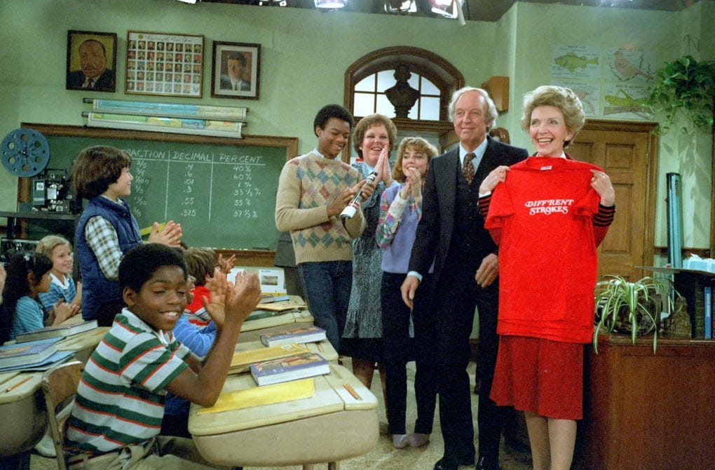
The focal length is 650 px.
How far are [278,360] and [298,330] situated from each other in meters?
0.47

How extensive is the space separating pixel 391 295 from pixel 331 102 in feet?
10.4

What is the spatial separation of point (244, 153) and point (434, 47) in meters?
1.91

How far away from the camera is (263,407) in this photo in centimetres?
130

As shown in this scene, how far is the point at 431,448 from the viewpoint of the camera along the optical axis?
2897 mm

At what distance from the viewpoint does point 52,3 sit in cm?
543

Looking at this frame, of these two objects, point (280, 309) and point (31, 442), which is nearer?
point (31, 442)

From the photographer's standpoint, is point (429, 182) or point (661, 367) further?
point (429, 182)

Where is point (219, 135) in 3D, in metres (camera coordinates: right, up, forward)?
(-1.17, 0.84, 5.49)

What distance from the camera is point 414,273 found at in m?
2.63

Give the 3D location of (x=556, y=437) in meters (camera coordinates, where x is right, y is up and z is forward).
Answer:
(0.65, -0.66, 2.14)

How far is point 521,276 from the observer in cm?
217

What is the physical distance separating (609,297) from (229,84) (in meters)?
4.11

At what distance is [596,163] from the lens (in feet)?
17.3

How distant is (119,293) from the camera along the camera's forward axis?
245 cm

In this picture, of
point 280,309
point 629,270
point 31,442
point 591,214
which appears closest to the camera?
point 31,442

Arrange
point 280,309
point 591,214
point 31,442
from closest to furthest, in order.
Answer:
point 31,442, point 591,214, point 280,309

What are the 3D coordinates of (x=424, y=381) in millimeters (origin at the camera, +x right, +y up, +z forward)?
(288, -628, 2801)

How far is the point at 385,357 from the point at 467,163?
3.06 feet

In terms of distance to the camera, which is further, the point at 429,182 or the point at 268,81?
the point at 268,81

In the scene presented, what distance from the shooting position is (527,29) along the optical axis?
5.23 meters

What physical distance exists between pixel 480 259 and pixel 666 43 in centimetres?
385

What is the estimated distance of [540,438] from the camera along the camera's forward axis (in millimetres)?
2248
